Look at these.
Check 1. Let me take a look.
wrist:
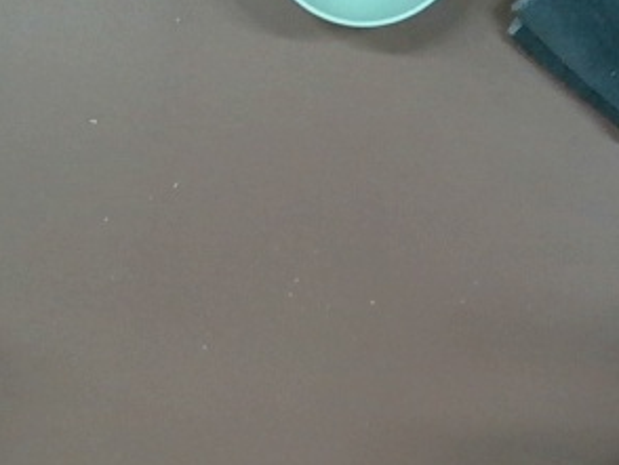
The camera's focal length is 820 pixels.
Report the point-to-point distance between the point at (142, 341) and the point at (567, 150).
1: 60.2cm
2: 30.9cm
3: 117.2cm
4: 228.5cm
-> 2
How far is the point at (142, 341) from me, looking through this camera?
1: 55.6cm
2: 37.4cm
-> 1
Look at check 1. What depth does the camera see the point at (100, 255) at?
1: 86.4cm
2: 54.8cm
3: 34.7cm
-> 2
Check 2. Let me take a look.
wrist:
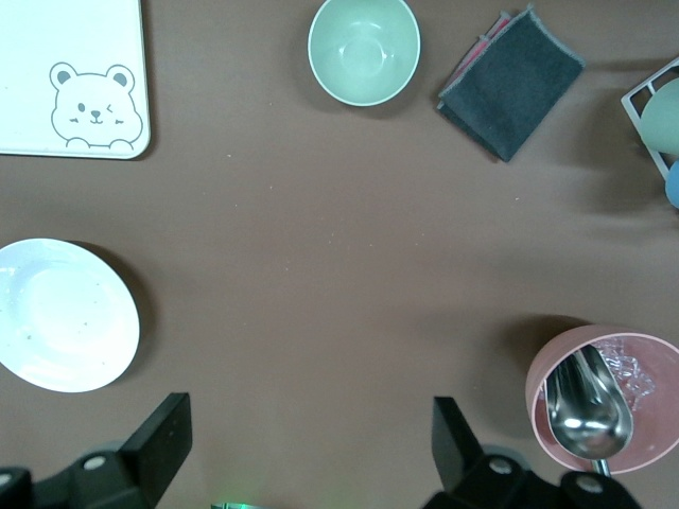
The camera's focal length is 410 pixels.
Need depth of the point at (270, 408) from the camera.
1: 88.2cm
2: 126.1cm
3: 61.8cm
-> 3
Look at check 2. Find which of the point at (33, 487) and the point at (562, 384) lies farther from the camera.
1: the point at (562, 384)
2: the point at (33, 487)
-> 1
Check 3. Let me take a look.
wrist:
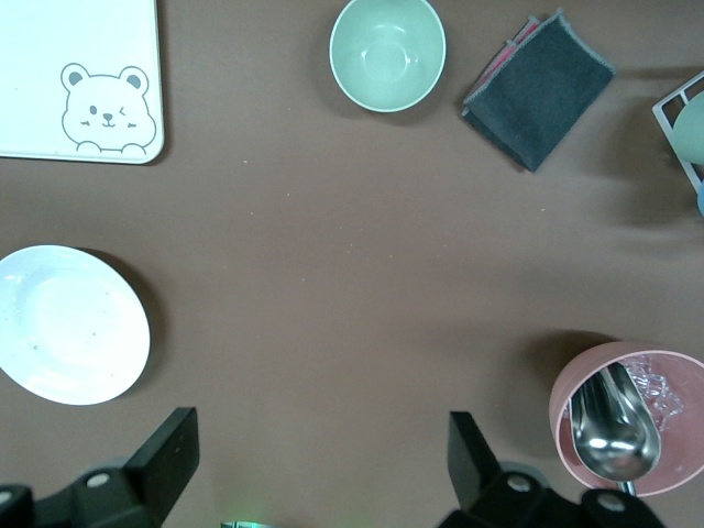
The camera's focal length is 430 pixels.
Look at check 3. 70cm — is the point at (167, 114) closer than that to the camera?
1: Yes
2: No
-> 1
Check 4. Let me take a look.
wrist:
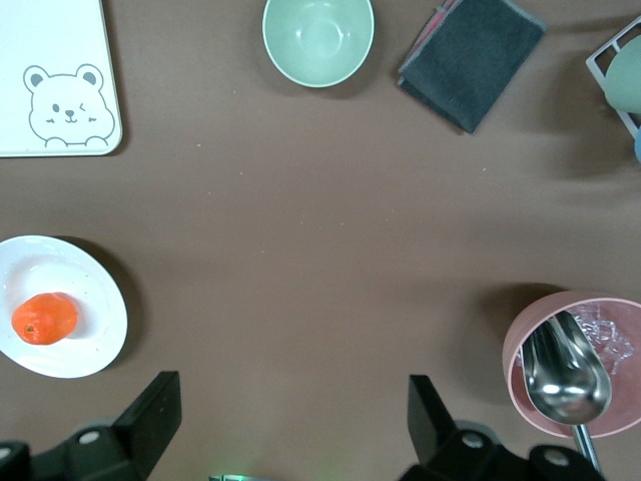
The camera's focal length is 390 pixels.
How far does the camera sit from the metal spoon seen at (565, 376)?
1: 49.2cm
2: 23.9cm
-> 1
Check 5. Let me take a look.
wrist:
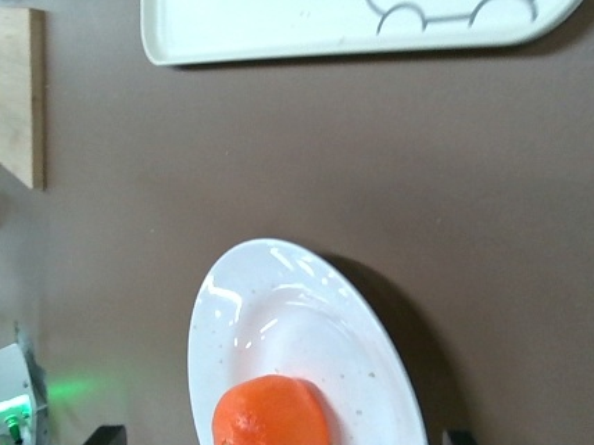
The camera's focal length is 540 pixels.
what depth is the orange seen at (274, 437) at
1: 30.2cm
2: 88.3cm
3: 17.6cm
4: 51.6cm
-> 1
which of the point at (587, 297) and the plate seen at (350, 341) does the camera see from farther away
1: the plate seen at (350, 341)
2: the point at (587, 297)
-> 1
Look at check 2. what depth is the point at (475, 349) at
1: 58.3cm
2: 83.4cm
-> 1
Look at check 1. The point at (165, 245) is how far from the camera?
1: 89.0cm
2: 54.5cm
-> 2
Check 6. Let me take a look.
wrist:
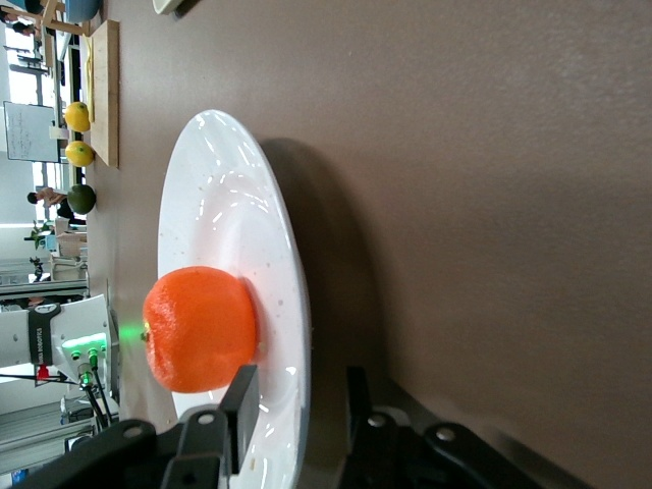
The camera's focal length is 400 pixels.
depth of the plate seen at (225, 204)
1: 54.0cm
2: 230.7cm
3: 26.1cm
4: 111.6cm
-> 3
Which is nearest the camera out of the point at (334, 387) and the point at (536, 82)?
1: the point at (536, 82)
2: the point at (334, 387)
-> 1
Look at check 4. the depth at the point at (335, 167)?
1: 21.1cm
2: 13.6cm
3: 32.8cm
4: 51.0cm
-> 4
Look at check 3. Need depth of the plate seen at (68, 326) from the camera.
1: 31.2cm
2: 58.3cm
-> 2
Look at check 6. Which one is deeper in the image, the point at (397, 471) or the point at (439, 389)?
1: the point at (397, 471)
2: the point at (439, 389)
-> 2
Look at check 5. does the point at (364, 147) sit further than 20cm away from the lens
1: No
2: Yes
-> 2
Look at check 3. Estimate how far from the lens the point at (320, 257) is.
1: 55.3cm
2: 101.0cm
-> 1
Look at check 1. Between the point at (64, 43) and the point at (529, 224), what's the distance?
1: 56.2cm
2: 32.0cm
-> 2
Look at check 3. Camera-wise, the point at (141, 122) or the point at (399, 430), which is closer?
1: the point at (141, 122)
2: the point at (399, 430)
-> 1
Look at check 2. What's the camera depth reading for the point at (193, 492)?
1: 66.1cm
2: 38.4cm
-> 1
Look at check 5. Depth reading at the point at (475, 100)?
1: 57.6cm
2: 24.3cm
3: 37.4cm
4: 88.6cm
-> 2
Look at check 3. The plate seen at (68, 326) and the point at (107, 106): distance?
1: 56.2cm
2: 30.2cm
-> 2
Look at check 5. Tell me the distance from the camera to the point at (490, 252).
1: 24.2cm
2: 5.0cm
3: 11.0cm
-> 1
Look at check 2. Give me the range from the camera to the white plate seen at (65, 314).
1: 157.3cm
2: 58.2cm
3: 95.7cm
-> 2
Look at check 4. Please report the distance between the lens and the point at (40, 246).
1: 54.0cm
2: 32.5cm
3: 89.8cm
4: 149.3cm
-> 1
